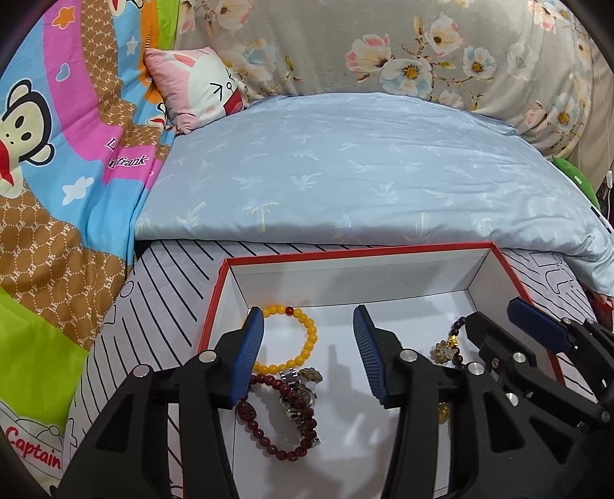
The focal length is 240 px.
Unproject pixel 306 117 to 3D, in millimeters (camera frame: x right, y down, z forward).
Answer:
(0, -361, 575)

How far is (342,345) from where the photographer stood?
175mm

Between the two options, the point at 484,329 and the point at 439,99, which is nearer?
the point at 484,329

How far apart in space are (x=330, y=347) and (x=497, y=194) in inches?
13.75

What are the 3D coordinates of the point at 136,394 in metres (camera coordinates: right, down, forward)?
(-0.055, 0.047, 0.050)

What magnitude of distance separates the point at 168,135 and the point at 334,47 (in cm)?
66.1

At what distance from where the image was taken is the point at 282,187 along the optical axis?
0.288 m

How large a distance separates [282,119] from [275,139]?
0.192 metres

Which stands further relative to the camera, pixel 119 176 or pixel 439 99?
pixel 439 99

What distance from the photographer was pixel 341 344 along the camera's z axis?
6.92 inches

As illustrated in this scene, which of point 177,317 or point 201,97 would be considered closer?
point 177,317

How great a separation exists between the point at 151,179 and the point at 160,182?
2.1 cm

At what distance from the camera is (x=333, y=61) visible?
68.4 centimetres

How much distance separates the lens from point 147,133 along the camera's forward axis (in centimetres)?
40.8

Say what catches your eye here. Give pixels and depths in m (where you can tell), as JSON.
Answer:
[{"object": "dark red bead bracelet", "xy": [269, 438]}, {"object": "pink rabbit cushion", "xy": [200, 88], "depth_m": 0.559}, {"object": "yellow bead bracelet", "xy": [306, 347]}, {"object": "metal watch", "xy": [305, 393], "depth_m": 0.133}, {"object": "small flower brooch", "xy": [312, 374], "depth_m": 0.149}, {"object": "cartoon monkey blanket", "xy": [58, 154]}]

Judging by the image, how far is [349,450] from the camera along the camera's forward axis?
0.372 feet

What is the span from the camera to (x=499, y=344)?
8.1 centimetres

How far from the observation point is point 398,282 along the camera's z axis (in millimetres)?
186
